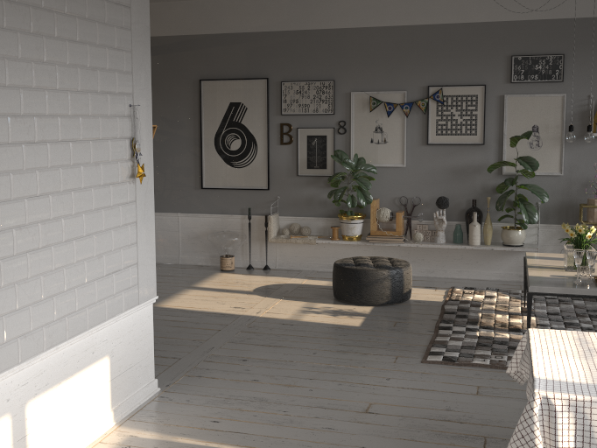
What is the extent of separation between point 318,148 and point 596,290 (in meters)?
3.81

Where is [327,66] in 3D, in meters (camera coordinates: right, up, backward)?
(0.31, 1.69, -8.28)

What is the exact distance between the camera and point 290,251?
28.4 feet

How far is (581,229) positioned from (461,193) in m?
2.30

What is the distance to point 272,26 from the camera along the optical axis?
8.39m

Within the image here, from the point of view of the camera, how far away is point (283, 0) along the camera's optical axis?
832 centimetres

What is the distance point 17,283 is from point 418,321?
3.85m

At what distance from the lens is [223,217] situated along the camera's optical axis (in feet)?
28.9

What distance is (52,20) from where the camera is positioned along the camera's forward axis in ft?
11.5

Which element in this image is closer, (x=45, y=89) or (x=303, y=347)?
(x=45, y=89)

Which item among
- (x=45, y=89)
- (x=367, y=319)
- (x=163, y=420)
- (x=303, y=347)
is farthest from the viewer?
(x=367, y=319)

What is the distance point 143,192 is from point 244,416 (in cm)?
140

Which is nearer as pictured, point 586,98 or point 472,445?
point 472,445

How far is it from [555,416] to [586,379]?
0.75 ft

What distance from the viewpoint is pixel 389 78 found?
26.7 feet

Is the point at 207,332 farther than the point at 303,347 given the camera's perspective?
Yes

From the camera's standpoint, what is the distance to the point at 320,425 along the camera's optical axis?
13.9 ft

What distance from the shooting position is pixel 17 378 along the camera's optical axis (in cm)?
338

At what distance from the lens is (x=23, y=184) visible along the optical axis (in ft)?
10.9

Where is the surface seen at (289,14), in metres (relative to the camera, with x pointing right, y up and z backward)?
(-0.10, 2.26, -8.32)

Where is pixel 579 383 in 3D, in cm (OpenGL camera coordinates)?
(92, -52, -258)

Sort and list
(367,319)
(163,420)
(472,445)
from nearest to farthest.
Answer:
(472,445)
(163,420)
(367,319)

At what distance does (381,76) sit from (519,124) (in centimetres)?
149
